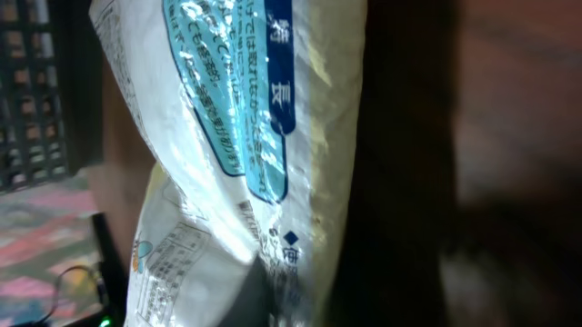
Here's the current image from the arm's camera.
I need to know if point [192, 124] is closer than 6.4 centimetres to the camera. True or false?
false
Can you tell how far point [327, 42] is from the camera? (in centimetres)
6.2
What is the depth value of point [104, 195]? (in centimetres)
47.8
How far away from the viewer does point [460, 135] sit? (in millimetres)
66
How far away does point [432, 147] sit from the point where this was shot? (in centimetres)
7.1
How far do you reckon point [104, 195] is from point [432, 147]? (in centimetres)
53.1
